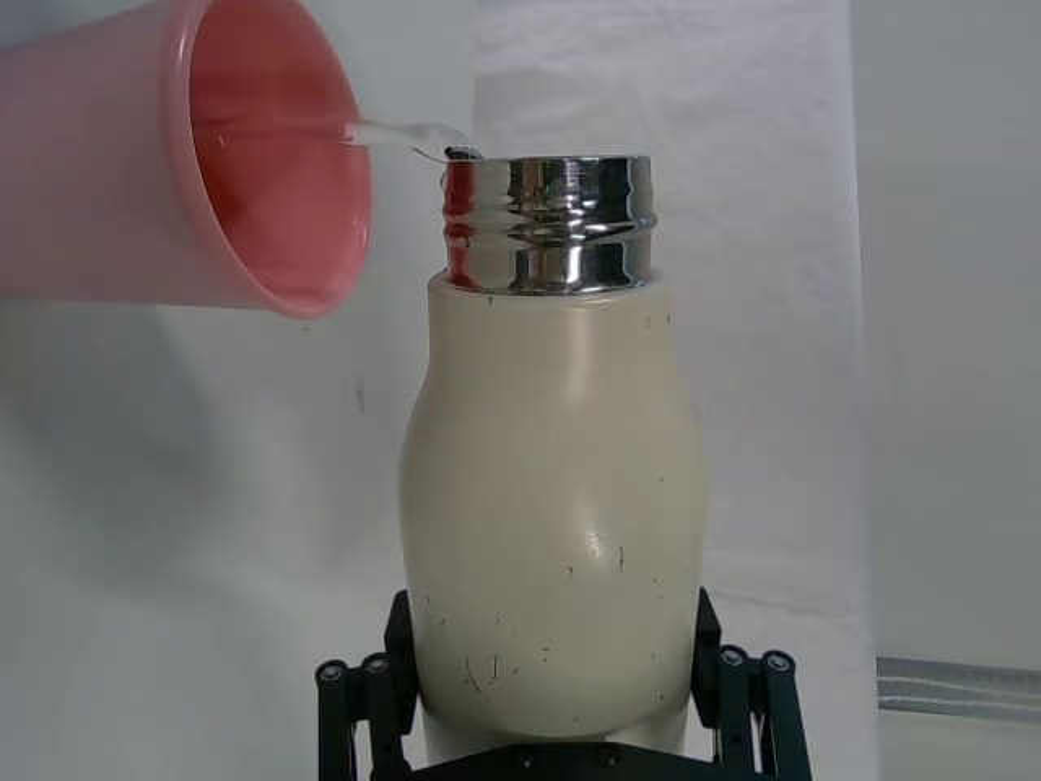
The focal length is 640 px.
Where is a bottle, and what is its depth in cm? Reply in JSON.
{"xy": [555, 495], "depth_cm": 11.5}
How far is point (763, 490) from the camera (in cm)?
48.9
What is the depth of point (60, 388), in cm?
16.7
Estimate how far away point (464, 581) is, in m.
0.12
